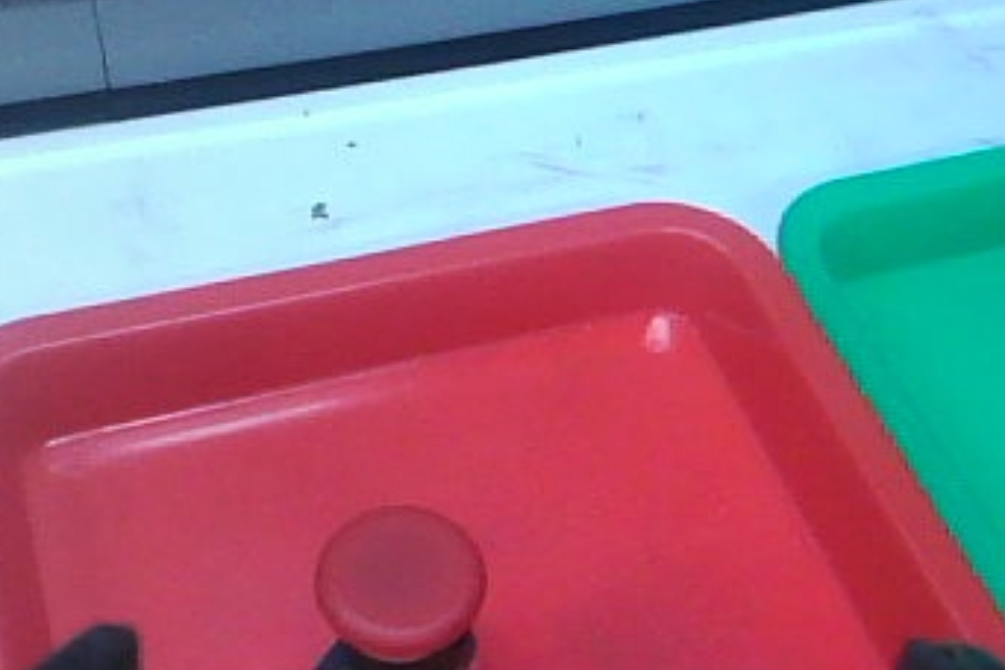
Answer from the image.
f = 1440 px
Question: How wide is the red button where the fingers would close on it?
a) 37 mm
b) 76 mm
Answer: a

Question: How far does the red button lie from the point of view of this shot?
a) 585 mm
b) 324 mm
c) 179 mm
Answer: b

